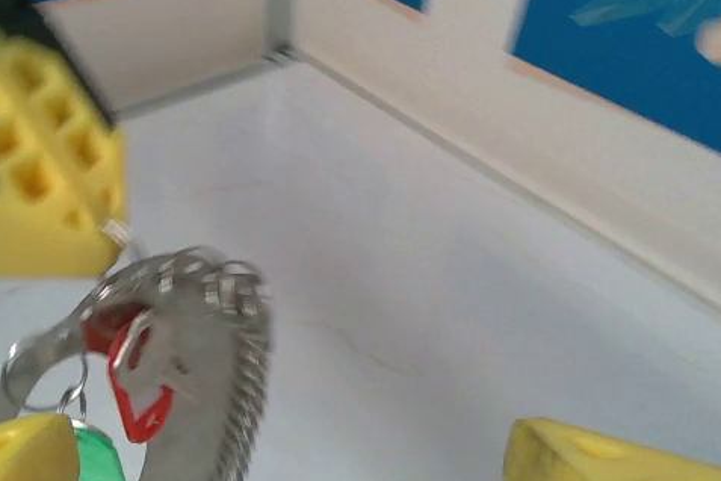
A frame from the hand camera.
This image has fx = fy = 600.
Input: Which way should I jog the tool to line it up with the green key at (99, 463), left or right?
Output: It's left for the green key at (99, 463).
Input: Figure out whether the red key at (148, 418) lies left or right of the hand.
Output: Hmm, left.
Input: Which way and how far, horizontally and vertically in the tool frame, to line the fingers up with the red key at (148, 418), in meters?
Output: You'd move 0.045 m left and 0.067 m down.
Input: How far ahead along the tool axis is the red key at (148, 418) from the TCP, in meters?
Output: 0.074 m ahead.
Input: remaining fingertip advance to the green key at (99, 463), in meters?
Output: 0.066 m forward.
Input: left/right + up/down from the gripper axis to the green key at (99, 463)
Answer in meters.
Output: It's 0.061 m left and 0.079 m down.
